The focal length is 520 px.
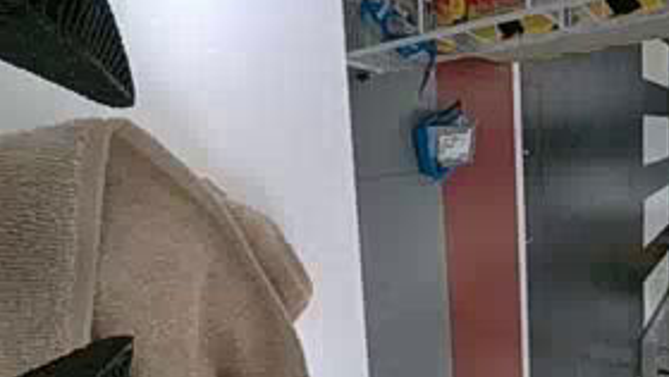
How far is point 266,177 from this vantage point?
36.1 centimetres

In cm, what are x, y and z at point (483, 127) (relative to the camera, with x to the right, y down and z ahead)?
(72.0, -29.2, 252.4)

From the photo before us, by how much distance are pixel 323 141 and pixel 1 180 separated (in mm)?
247

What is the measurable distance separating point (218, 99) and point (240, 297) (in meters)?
0.128

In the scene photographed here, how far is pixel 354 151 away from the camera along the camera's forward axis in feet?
5.741

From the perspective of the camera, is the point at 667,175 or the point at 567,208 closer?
the point at 567,208

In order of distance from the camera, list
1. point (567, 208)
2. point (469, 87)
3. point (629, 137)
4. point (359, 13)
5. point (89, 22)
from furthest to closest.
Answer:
point (629, 137)
point (567, 208)
point (469, 87)
point (359, 13)
point (89, 22)

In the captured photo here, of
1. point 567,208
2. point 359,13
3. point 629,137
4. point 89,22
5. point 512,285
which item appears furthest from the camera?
point 629,137

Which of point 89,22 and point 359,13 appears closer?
point 89,22

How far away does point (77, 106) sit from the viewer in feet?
0.869

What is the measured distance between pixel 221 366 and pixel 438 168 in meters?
1.845

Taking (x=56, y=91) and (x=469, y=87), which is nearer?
(x=56, y=91)

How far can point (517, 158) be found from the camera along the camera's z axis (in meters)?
2.850

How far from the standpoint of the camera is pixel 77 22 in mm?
154

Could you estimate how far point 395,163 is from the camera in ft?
6.316

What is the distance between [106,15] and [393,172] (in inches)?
69.75

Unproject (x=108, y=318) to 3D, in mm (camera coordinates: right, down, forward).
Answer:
(-99, 57, 223)

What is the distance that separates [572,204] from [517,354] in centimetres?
133.3

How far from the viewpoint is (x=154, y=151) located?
0.754 feet

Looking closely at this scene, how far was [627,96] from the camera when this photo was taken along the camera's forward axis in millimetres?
4994

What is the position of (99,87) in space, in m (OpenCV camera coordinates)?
(-0.081, -0.035, 0.180)

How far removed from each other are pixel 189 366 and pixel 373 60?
1.472m

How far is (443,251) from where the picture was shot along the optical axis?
2.192 meters
